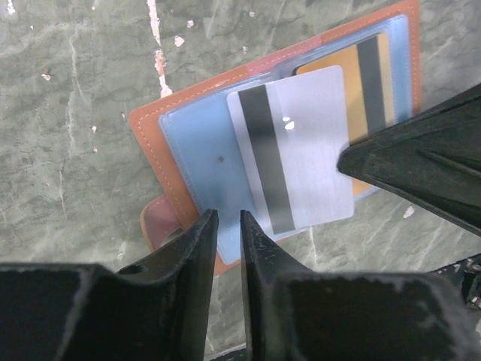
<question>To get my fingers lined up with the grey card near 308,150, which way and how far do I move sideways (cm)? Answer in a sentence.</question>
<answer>For the fingers to line up with the grey card near 308,150, the hand should shift 3.3 centimeters right.</answer>
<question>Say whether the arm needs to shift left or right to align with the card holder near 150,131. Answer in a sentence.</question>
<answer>To bring the tool in line with the card holder near 150,131, nudge it left.</answer>
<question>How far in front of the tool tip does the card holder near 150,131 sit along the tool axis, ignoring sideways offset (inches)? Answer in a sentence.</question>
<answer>Along where the gripper points, the separation between its tips and the card holder near 150,131 is 0.8 inches.</answer>
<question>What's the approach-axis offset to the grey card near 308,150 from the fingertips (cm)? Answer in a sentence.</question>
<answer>Depth-wise, along the approach, the grey card near 308,150 lies in front of the fingers by 2.7 centimeters.</answer>
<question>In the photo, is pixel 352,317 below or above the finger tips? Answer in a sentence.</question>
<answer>In the photo, pixel 352,317 is below the finger tips.</answer>
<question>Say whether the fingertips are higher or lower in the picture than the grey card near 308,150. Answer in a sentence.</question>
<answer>The fingertips are lower in the picture.</answer>
